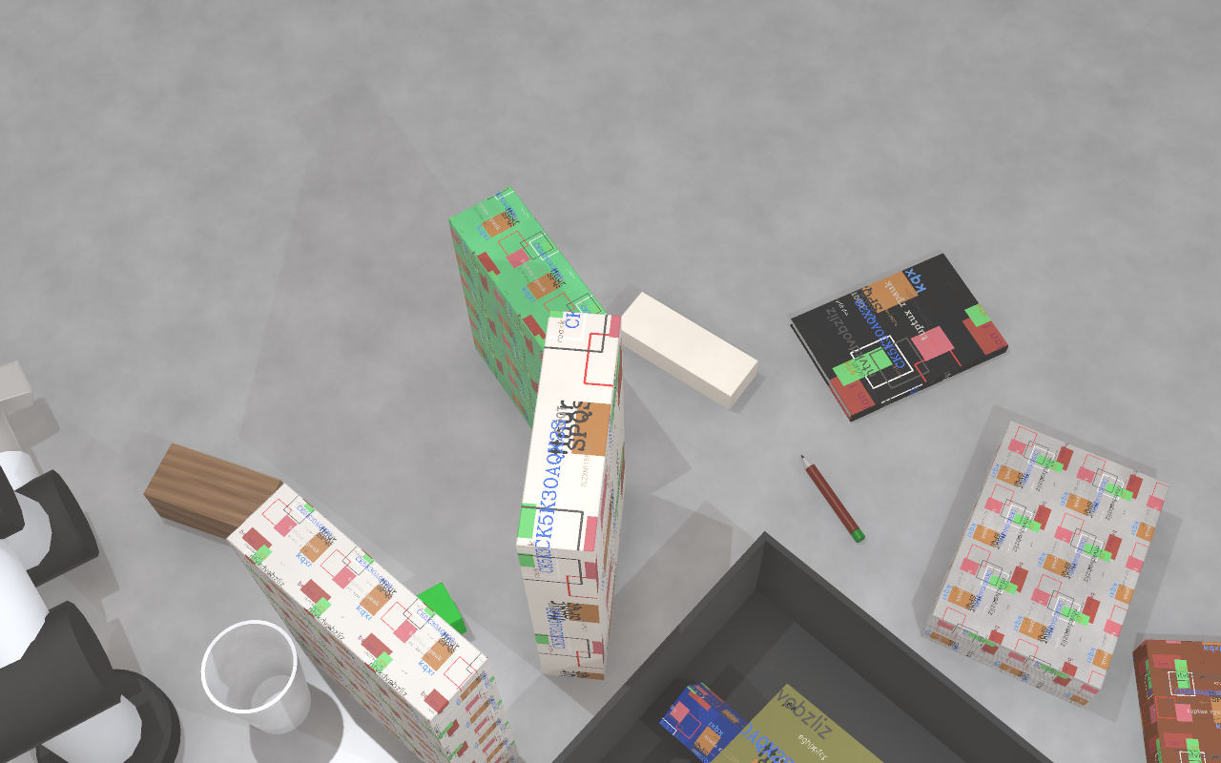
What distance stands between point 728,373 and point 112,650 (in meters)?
0.61

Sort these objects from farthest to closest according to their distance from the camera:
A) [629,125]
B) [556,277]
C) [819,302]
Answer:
[629,125], [819,302], [556,277]

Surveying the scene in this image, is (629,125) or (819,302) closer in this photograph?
(819,302)

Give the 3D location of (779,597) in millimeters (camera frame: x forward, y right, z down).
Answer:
(1230, 147, 187)

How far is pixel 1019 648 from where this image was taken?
117.4 centimetres

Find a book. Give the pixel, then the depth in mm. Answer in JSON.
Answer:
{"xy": [898, 337], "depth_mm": 1369}

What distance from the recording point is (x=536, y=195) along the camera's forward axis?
1473 millimetres

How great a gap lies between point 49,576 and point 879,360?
77.6cm

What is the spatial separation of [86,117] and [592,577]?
34.42 inches

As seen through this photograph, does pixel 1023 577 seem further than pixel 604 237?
No

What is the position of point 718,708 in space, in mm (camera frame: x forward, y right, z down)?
(1165, 89, 268)

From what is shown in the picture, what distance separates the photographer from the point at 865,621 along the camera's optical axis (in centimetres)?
112.5

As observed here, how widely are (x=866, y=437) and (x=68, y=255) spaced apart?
823mm

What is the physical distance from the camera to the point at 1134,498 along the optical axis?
1236mm

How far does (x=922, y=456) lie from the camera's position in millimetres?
1323

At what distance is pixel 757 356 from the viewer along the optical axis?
1.38 metres

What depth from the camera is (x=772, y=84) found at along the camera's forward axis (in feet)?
5.04

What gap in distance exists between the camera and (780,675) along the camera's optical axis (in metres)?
1.22
